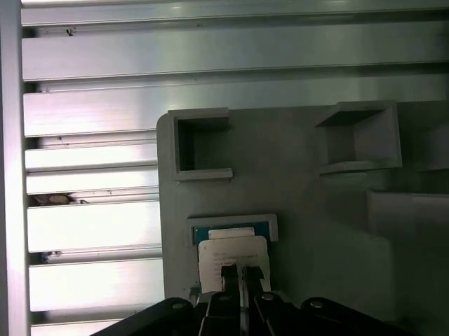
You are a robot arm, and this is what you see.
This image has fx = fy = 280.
Would the grey holder @ x=358, y=131 make it through a 2.5 cm-wide passage? Return JSON. Answer: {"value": false}
